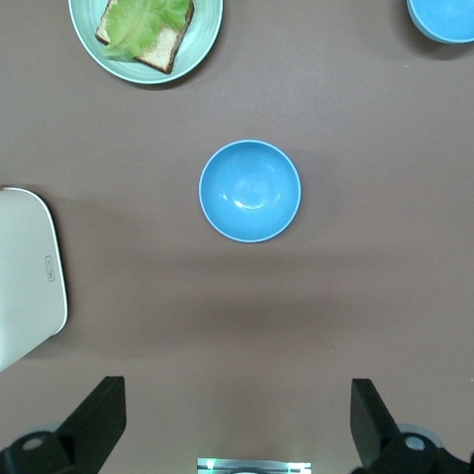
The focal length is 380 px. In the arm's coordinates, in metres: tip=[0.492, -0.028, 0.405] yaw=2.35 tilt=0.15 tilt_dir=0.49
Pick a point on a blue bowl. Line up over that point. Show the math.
Blue bowl: pixel (249, 191)
Spot straight below the gripper: (269, 222)
Offset right in the image ≈ -0.027 m
Offset up in the image ≈ 0.041 m
Image right, in the arm's axes = (cos(yaw), sin(yaw)) = (cos(2.35), sin(2.35)) = (-0.703, 0.711)
Image up, in the arm's axes = (-sin(yaw), cos(yaw)) = (-0.711, -0.703)
Move = offset right · image right + offset up · image up = -0.027 · (-0.703, 0.711) + 0.041 · (-0.711, -0.703) = (-0.010, -0.048) m
Target = tip + move = (0.492, -0.028) + (-0.010, -0.048) = (0.482, -0.076) m
Distance to move = √((-0.010)² + (-0.048)²) = 0.049 m
Already lined up (within 0.02 m)? 0.049 ≥ 0.02, so no
